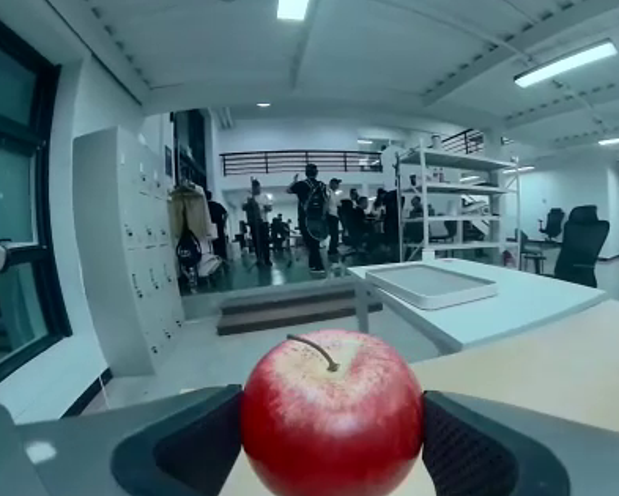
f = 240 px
Question: How far does the camera sit from the apple?
Answer: 0.06 m

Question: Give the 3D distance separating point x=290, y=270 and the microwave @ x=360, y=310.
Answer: not visible

Question: What's the depth of point x=322, y=285 in this frame?
Answer: 2.99 m

